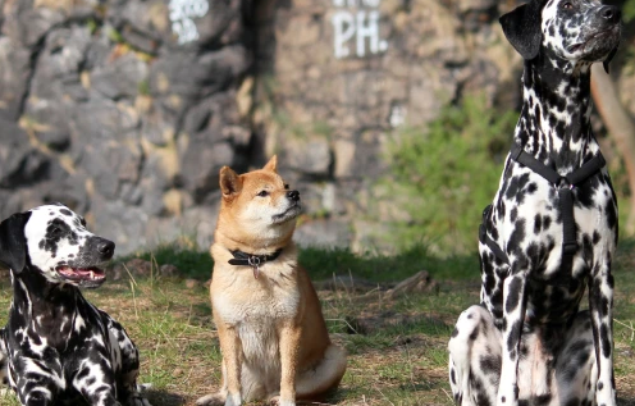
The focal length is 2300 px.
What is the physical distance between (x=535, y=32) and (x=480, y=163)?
24.1 meters

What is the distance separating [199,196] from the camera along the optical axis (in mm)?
36437

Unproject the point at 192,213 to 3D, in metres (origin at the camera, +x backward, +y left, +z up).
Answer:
(-36.40, 1.98, -0.16)

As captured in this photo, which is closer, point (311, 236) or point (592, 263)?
point (592, 263)

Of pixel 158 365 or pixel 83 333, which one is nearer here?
pixel 83 333

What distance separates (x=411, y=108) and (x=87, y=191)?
6.22m

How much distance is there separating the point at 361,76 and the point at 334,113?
0.88m

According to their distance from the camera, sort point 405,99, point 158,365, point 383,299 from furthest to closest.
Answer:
point 405,99 > point 383,299 > point 158,365

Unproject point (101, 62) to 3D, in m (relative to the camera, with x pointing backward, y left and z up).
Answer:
(-37.35, 3.50, 2.29)

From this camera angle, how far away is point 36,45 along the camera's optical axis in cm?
3823

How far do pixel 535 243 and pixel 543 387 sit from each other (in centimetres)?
89

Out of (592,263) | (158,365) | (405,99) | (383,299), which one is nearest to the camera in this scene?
(592,263)

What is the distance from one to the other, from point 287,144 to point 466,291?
18.7m

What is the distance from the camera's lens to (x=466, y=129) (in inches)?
1346

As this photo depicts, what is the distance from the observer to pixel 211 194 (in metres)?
36.5

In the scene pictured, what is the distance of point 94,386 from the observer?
1042 centimetres

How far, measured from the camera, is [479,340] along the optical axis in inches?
395

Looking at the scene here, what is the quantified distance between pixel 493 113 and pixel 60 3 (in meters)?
7.75

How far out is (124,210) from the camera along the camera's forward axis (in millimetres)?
37186

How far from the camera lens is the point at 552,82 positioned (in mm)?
9761

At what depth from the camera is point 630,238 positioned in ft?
71.7

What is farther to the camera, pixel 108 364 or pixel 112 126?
pixel 112 126

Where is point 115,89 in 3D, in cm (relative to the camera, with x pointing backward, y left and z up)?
(-3701, 324, 183)
